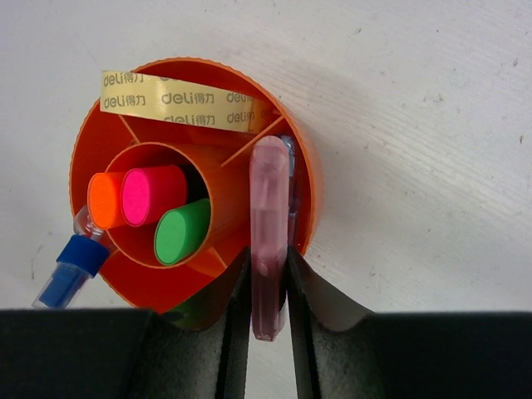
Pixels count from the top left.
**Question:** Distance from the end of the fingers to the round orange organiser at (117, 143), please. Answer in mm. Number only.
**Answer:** 124

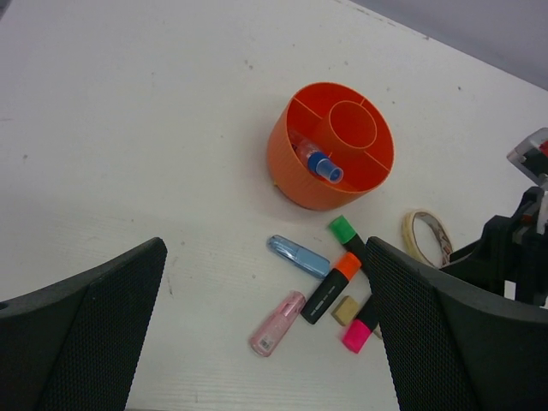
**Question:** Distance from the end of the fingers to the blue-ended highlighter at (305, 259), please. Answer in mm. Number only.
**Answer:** 276

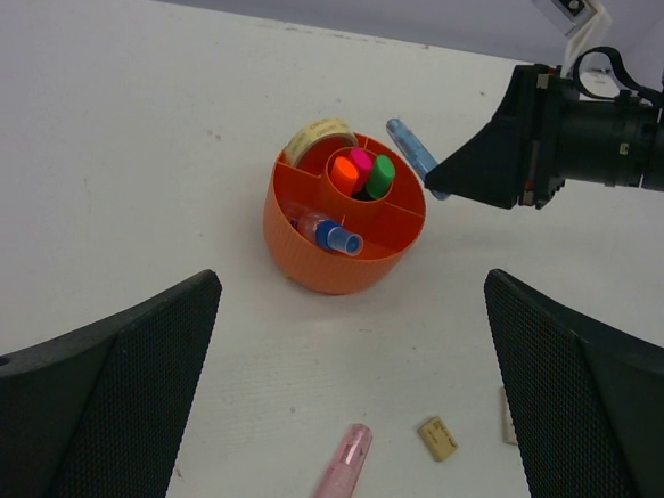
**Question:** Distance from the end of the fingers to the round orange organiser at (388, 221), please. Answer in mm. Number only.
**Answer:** 285

